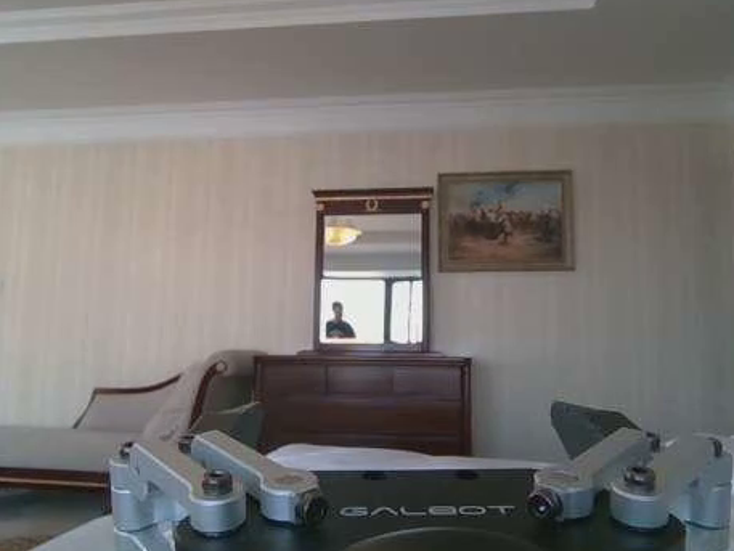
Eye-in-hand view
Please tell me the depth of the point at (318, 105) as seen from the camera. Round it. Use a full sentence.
In this image, the depth of the point at (318, 105) is roughly 4.0 m.
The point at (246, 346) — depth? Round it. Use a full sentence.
Along the camera's viewing axis, the point at (246, 346) is 3.9 m out.
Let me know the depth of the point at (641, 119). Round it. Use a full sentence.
The depth of the point at (641, 119) is 3.7 m.
